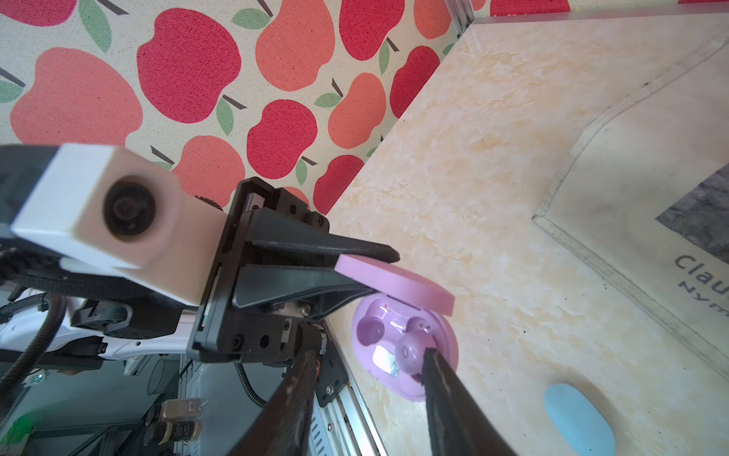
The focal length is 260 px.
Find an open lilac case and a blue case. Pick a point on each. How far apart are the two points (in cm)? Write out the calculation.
Open lilac case: at (365, 346), depth ≈ 12.9 cm
Blue case: at (578, 418), depth ≈ 24.9 cm
Offset across the image ≈ 24.0 cm
Depth offset = 24.9 - 12.9 = 12.0 cm
Straight-line distance = sqrt(offset across the image^2 + depth offset^2) = sqrt(24.0^2 + 12.0^2) = 26.8 cm
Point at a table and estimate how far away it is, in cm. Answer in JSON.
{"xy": [473, 177], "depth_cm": 45.7}
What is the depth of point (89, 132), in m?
0.45
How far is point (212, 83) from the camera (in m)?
0.49
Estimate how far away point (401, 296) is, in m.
0.10
